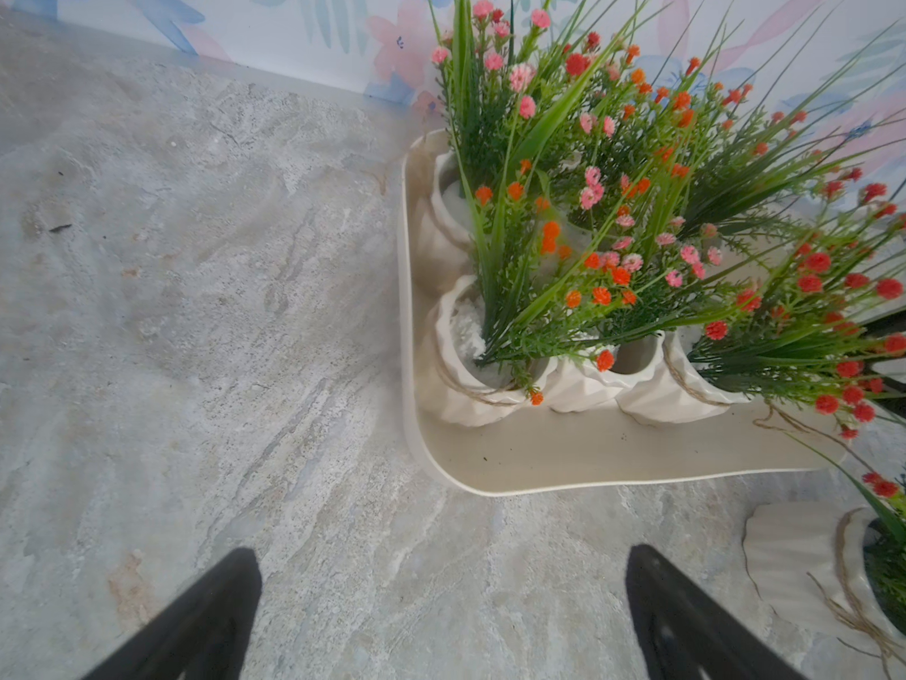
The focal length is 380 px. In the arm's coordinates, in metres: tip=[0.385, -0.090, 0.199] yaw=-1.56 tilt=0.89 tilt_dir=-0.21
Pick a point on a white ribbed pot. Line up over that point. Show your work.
White ribbed pot: at (468, 402)
Spot straight below the gripper: (376, 531)
Error right in the picture ≈ 0.046 m
Error up in the picture ≈ 0.070 m
Picture right, in the arm's axes = (cos(yaw), sin(yaw)) = (cos(-1.56), sin(-1.56)) = (0.011, -1.000)
Picture up, in the arm's axes = (-sin(yaw), cos(yaw)) = (1.000, 0.011)
Move = error right × picture right + error up × picture up = 0.046 × (0.011, -1.000) + 0.070 × (1.000, 0.011) = (0.071, -0.045) m
New position = tip + move = (0.385, -0.090) + (0.071, -0.045) = (0.456, -0.135) m
Length of the move = √(0.071² + (-0.045)²) = 0.084 m
Already lined up (within 0.02 m)? 0.084 ≥ 0.02, so no
